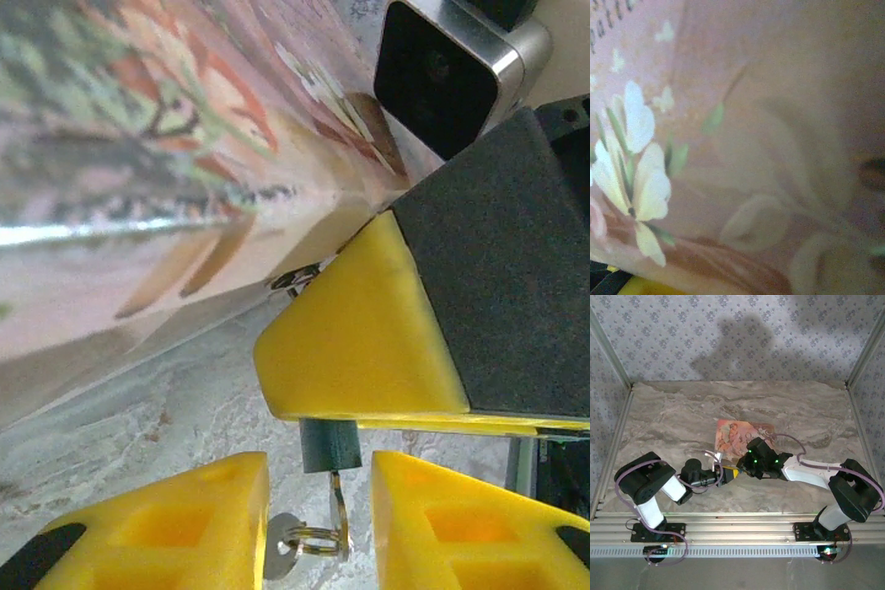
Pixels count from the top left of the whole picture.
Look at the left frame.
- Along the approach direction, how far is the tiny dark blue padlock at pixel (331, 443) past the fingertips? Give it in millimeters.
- Approx. 9 millimeters.
